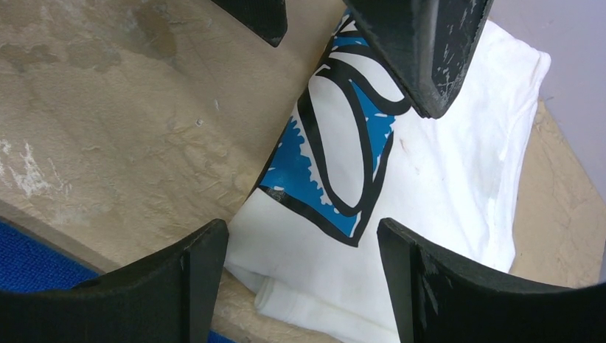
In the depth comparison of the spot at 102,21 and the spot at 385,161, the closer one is the spot at 102,21.
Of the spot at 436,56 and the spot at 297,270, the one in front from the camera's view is the spot at 436,56.
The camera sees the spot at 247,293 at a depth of 164 mm.
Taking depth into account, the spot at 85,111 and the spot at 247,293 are 113 mm apart.
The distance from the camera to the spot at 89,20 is 141 mm.
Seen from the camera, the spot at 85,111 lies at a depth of 137 mm.
